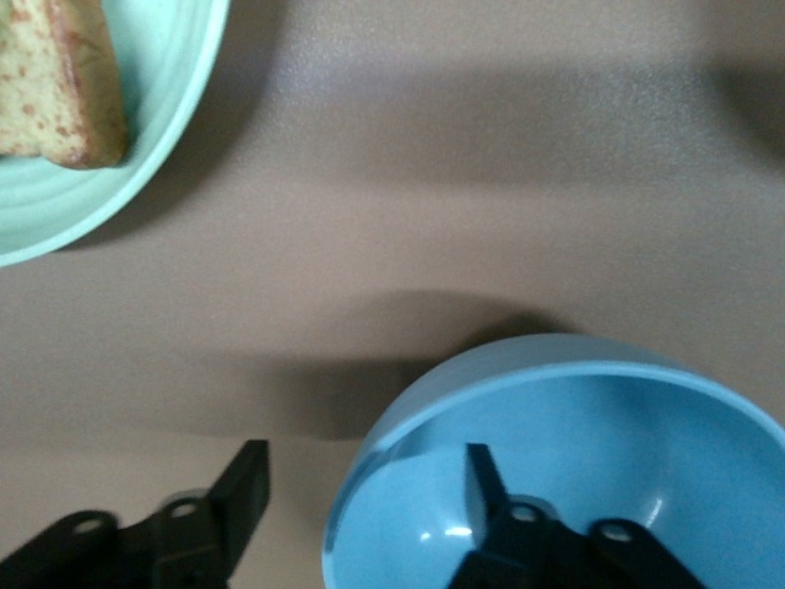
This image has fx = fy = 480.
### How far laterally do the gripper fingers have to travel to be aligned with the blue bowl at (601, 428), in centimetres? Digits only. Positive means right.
8.7

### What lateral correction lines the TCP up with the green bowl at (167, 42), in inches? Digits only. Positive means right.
-2.0

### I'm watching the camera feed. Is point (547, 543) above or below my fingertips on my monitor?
below

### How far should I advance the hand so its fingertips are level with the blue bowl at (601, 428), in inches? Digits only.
0.5

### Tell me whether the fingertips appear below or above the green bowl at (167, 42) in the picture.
below

